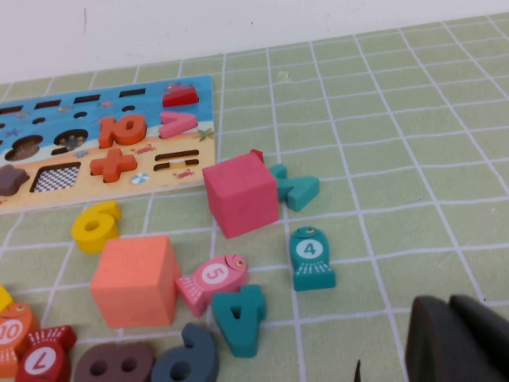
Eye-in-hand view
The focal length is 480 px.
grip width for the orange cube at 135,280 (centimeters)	5
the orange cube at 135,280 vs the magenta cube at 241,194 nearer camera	orange cube
